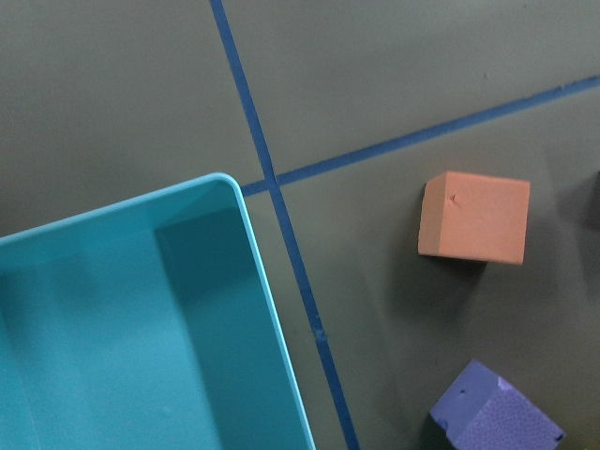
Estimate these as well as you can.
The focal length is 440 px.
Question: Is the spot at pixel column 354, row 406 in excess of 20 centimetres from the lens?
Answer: Yes.

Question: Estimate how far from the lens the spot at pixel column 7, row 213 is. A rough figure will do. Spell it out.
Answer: Thirty-seven centimetres.

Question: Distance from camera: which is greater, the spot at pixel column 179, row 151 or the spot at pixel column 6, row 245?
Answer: The spot at pixel column 179, row 151.

